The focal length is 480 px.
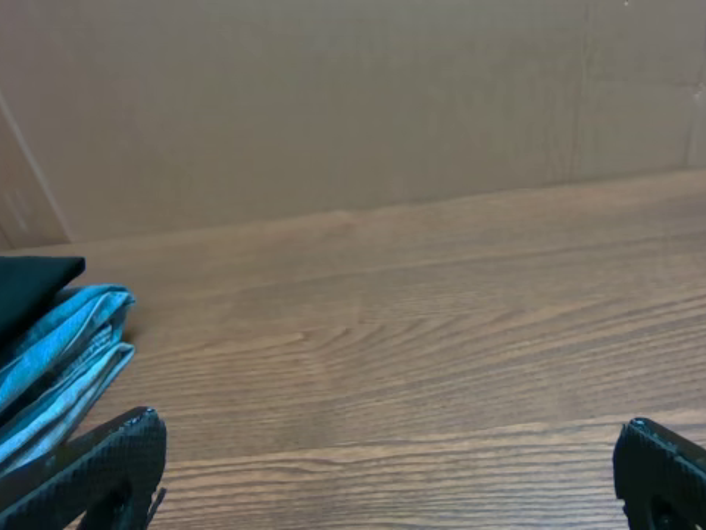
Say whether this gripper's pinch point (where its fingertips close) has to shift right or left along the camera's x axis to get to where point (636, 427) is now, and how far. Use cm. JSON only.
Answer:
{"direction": "right", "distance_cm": 4.6}

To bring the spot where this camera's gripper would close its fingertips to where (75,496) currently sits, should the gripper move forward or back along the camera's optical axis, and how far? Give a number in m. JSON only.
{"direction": "back", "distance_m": 0.022}

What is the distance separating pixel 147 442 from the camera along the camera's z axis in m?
0.093

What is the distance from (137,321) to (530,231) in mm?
403

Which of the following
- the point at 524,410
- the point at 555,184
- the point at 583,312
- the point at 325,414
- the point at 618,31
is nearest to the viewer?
the point at 524,410

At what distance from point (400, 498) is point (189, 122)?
0.483m

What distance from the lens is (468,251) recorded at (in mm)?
483

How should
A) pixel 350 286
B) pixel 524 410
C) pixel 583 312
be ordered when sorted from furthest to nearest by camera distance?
pixel 350 286
pixel 583 312
pixel 524 410

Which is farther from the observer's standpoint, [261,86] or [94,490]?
[261,86]

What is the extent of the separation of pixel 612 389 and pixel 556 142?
1.206ft

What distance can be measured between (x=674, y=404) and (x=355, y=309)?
0.250m

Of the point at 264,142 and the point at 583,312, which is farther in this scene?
the point at 264,142

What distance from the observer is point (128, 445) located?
0.086 m

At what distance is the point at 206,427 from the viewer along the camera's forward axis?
13.17 inches

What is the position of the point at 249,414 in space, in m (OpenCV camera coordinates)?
(-0.071, 0.104, 0.338)

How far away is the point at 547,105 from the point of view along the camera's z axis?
0.550m

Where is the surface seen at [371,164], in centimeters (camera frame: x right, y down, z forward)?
(2.4, -12.5, 59.3)

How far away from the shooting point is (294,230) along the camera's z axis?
59.4 cm

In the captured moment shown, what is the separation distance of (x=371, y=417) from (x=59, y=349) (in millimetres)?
219

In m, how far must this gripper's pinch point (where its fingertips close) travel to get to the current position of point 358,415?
0.234

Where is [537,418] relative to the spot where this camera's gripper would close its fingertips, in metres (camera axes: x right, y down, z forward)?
(0.108, 0.062, 0.195)

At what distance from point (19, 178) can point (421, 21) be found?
519 millimetres

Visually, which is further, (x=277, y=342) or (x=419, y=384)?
(x=277, y=342)

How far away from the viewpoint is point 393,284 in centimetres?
45.1

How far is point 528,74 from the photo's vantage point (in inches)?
20.99

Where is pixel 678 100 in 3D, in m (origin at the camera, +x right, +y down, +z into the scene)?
(0.392, -0.198, 0.539)

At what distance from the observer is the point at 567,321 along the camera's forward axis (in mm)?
363
